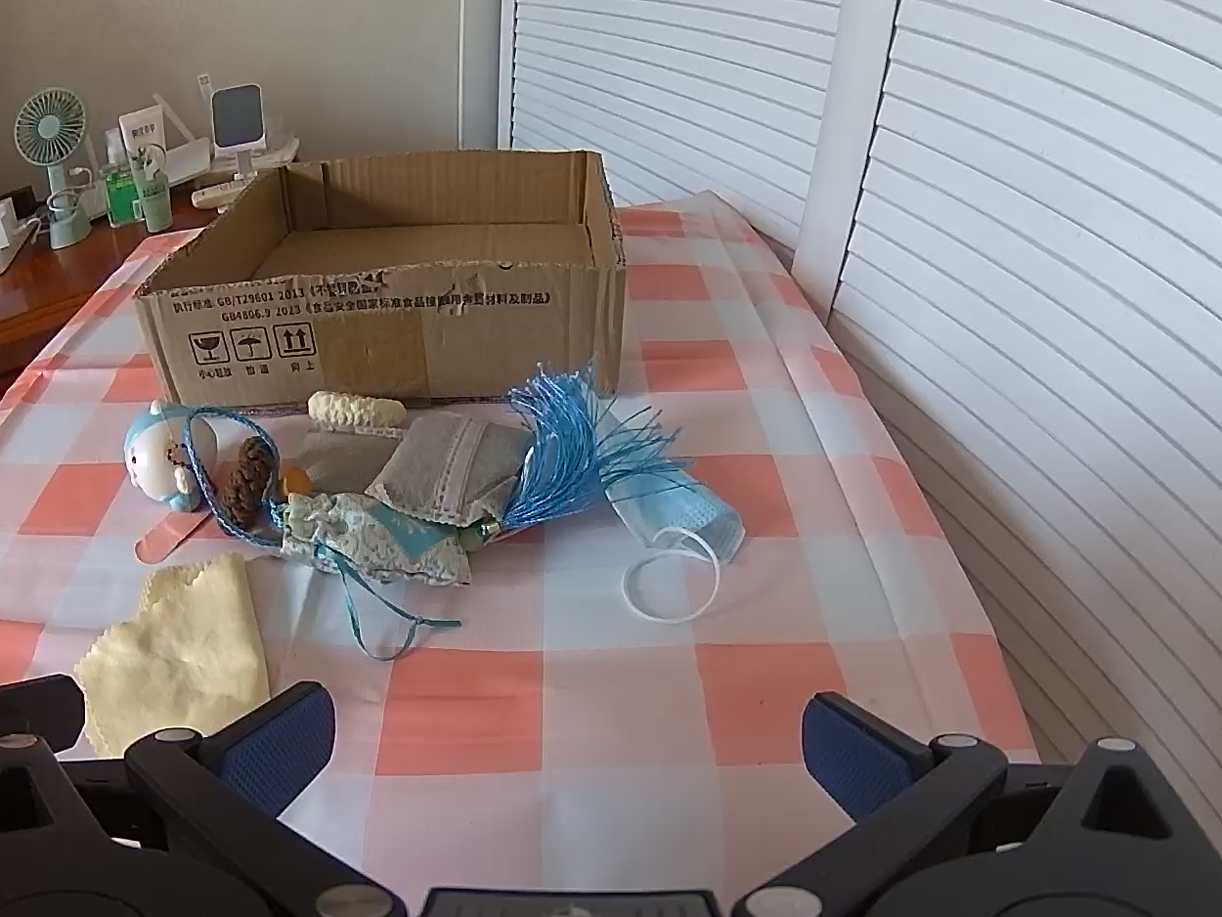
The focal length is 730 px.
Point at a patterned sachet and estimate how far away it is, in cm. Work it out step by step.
Position in the image: (378, 539)
Endpoints: (368, 580), (385, 505)
Size in the image = sqrt((385 - 368)**2 + (580 - 505)**2) = 77 px
Actual size ~ 2.9 cm
Depth = focal length * actual size / size in the image = 730 * 2.9 / 77 = 27.5 cm
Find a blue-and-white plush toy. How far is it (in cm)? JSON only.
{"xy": [162, 457], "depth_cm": 28.1}
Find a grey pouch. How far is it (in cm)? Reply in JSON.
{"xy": [449, 464], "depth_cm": 29.2}
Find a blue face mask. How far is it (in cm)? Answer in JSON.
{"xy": [676, 519], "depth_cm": 28.5}
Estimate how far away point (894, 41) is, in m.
0.363
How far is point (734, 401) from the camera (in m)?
0.376
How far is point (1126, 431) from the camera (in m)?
0.312
